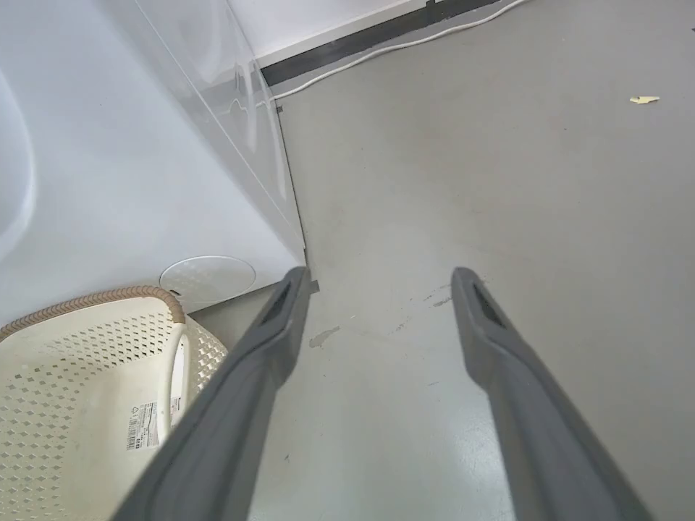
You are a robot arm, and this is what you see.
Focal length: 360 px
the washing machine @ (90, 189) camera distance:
31.3 cm
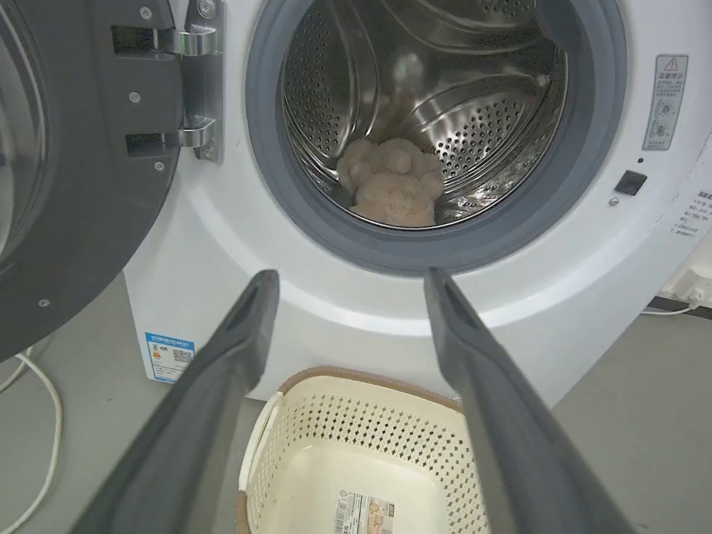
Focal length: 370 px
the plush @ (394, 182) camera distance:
60.3 cm
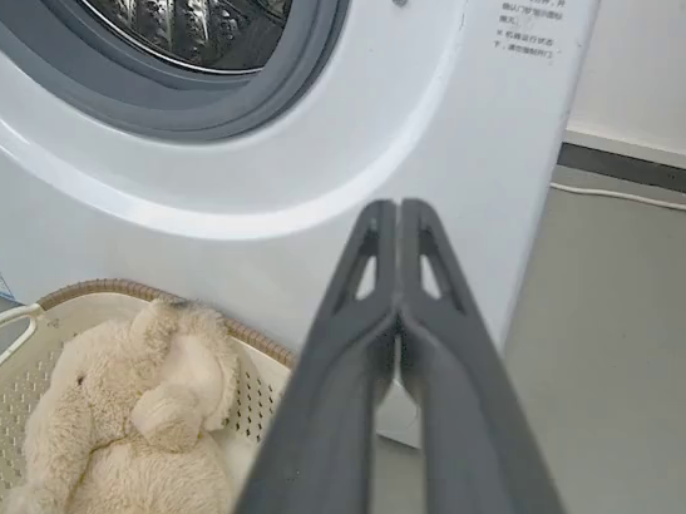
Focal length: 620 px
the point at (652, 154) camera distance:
86.8 cm
